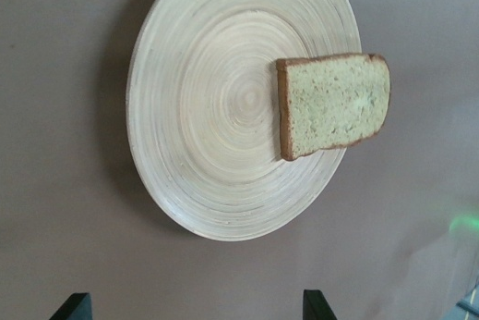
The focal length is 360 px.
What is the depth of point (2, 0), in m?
0.25
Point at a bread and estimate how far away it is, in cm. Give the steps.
Position in the image: (332, 96)
Edge pixels: (330, 56), (338, 147)
Size in the image = √((338 - 330)² + (147 - 56)²) = 91 px
Physical size ≈ 10.8 cm
Distance = focal length × physical size / size in the image = 360 × 10.8 / 91 = 42.7 cm
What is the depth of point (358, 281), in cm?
67.1
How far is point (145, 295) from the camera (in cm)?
39.7
